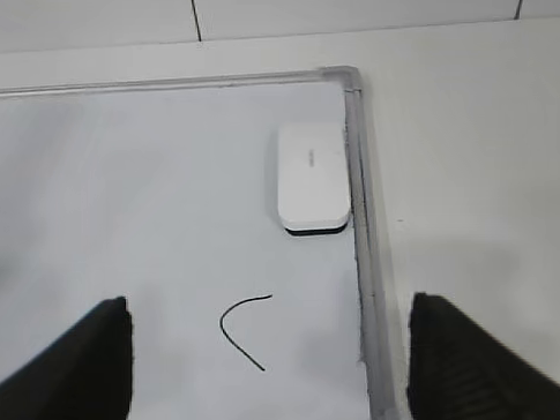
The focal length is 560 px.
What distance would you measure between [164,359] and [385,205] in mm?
234

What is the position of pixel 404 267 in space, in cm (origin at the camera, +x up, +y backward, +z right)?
(-4.7, -46.6, 10.2)

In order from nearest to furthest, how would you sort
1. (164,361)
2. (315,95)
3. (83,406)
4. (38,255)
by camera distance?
(83,406)
(164,361)
(38,255)
(315,95)

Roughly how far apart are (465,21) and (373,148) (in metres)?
0.259

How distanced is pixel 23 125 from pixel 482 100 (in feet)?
1.657

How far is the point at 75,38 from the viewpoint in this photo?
746 mm

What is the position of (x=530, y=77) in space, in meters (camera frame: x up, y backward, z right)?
(0.142, -0.620, 0.270)

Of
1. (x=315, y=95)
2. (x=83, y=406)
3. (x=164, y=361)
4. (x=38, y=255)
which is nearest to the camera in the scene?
(x=83, y=406)

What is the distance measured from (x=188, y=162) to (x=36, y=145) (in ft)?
0.585

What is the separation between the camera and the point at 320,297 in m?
0.447

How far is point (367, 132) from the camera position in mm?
585

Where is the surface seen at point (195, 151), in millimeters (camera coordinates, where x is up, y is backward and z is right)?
(60, -584, -87)

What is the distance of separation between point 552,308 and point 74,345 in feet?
1.361

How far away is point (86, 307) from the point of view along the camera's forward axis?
0.464m

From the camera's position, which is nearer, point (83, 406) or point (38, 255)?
point (83, 406)

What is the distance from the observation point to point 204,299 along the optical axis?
0.457 metres

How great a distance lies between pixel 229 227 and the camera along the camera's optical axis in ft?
1.664

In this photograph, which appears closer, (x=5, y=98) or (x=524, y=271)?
(x=524, y=271)

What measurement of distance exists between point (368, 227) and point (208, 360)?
0.582 ft

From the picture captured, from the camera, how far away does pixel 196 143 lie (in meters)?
0.592

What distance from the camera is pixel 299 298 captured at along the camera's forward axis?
448 mm

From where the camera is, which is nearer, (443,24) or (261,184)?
(261,184)

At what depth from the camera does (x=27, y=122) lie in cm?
64.7
